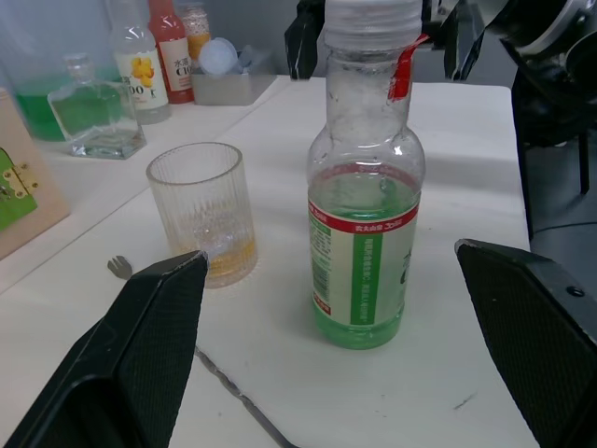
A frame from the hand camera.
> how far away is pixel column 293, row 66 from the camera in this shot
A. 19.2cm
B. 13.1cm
A
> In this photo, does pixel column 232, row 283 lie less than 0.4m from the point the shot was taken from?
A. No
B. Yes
B
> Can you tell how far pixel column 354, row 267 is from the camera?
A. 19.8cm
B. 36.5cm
A
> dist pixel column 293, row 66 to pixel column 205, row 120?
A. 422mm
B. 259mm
A
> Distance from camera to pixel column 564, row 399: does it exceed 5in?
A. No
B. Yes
A
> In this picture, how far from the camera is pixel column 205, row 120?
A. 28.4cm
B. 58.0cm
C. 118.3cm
B
